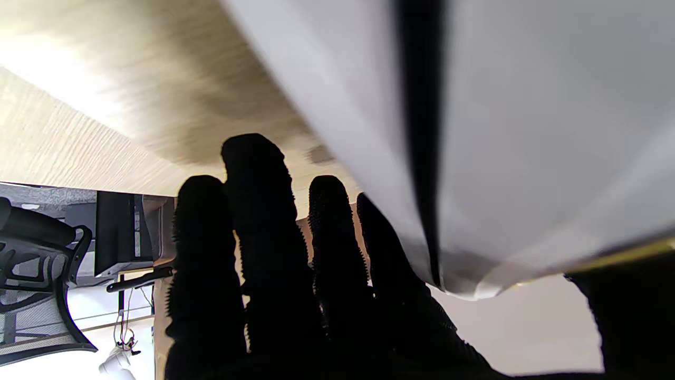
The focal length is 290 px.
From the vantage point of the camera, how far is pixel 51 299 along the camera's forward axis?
35.83 inches

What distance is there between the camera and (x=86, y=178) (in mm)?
342

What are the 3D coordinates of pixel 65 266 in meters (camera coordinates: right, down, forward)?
(-0.947, 0.267, 0.964)

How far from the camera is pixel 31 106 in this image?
236mm

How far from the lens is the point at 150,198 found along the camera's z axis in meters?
0.538

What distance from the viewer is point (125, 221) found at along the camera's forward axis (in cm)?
104.6

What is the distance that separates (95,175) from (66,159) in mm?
42

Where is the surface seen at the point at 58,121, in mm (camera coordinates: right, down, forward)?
(-260, -60, 258)

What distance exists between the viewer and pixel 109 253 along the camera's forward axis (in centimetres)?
98.8

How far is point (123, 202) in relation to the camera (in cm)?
107.5

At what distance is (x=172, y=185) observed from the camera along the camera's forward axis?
42.2 cm

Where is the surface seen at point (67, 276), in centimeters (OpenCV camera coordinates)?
(-94.5, 30.4, 96.8)

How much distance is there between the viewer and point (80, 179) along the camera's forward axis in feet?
1.118

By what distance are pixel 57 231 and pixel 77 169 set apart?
96.6cm

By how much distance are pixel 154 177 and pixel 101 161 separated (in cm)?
6.8

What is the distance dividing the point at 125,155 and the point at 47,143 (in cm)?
6.5
